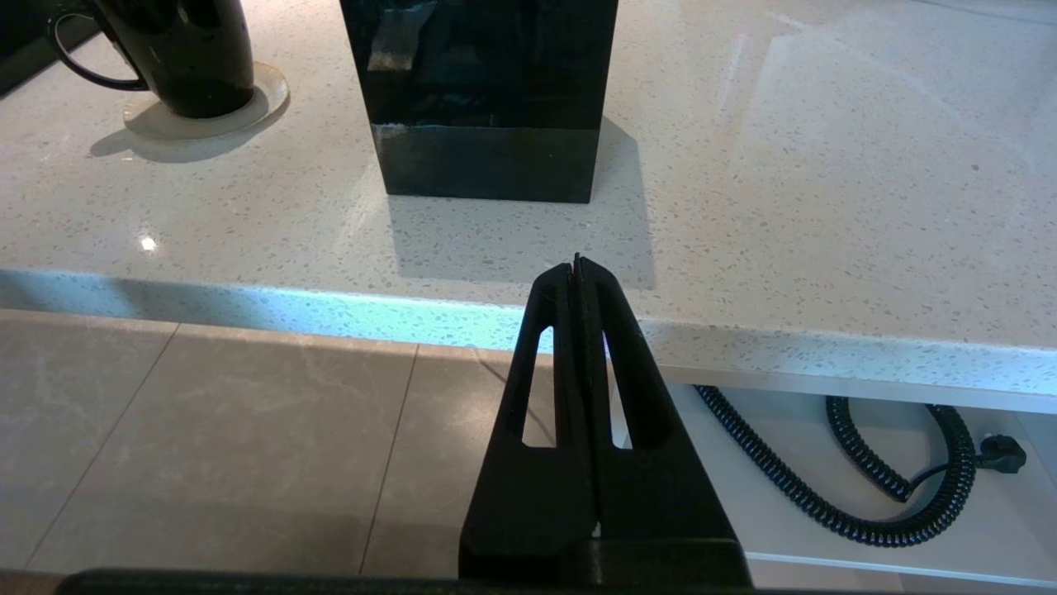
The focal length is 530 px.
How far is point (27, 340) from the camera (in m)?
1.249
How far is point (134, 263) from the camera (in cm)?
29.3
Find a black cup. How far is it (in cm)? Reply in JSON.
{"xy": [177, 54], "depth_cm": 34.7}
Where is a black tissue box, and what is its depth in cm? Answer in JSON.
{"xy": [483, 91], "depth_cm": 27.4}
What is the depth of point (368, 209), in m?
0.320
